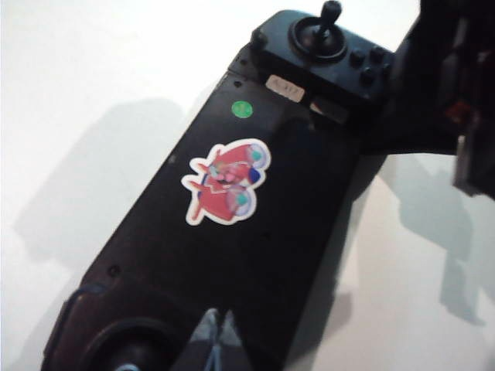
the cartoon sticker seen at x=226, y=180 est. width	3.6 cm
est. distance the cartoon sticker seen at x=226, y=180 to the remote control seen at x=255, y=255	3.5 cm
